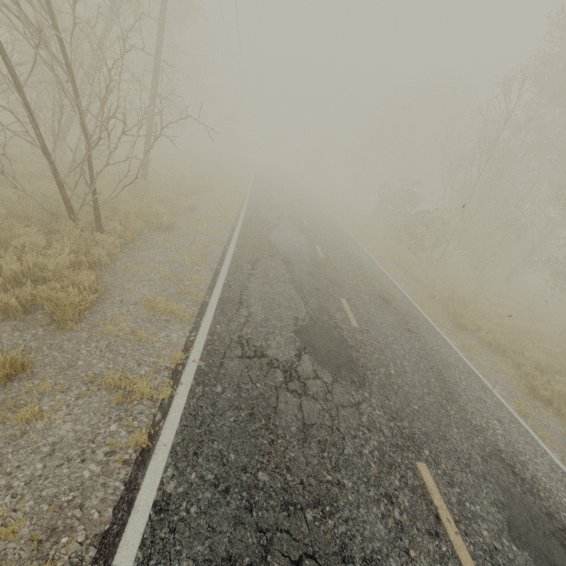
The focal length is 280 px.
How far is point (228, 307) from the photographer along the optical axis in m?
6.34

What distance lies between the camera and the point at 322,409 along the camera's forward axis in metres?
4.52

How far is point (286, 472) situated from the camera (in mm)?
3475

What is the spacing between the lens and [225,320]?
231 inches

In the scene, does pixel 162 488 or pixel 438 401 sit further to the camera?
pixel 438 401

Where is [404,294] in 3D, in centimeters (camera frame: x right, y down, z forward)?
(493, 48, 1148)

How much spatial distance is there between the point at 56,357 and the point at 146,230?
559 centimetres

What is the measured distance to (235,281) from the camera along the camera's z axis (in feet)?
24.7

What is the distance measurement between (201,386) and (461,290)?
1515 centimetres

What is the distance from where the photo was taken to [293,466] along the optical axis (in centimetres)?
357

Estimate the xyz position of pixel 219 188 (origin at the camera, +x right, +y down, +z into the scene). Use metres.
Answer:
(-4.02, -5.99, 18.00)

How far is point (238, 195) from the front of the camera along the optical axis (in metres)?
17.6

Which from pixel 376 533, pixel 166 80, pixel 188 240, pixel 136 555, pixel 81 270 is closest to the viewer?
pixel 136 555

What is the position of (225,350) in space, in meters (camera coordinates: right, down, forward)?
(-1.02, 1.21, 5.08)

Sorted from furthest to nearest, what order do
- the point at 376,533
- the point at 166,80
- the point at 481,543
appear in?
the point at 166,80 → the point at 481,543 → the point at 376,533

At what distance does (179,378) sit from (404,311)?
7864mm

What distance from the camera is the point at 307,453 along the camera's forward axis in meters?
3.78

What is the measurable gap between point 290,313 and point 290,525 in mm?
4292

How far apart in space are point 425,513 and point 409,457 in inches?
28.9

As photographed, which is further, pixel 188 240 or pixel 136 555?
pixel 188 240

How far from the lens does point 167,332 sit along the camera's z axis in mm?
5227

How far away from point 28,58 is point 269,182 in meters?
18.0

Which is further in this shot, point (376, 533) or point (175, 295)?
point (175, 295)
